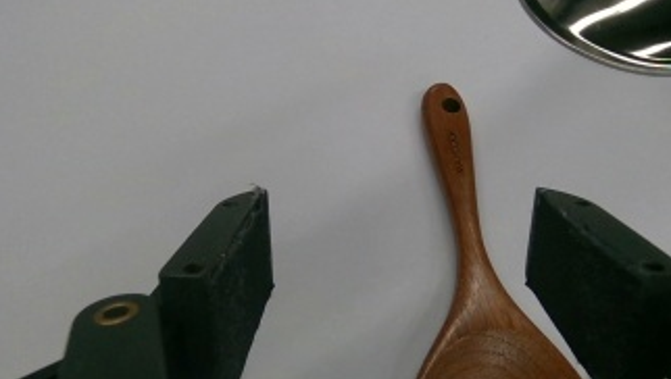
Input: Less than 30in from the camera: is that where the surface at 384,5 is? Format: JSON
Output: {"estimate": true}
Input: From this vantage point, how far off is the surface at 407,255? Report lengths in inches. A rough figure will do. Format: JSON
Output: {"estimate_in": 8}
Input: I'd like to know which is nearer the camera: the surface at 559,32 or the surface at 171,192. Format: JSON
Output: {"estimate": "surface at 171,192"}
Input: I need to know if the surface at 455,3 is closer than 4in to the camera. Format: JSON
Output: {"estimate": false}
